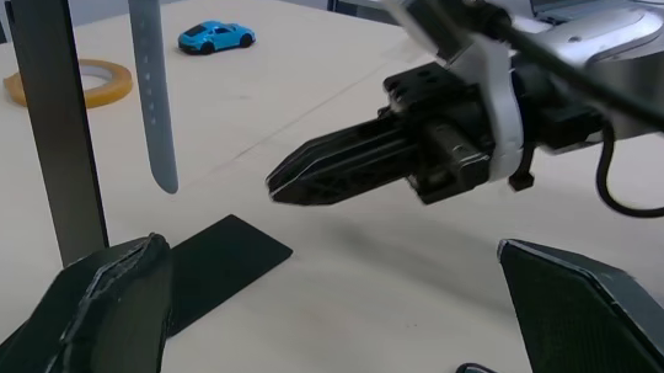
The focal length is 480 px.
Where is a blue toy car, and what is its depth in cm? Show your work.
Location: (213, 36)
Endpoints: (178, 37), (255, 37)
Span in the image = 255 - 178 = 77 px
Physical span ~ 9.7 cm
Depth = focal length * physical span / span in the image = 480 * 9.7 / 77 = 60.5 cm
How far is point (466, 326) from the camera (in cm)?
25.2
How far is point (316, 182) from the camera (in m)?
0.236
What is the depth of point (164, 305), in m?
0.090
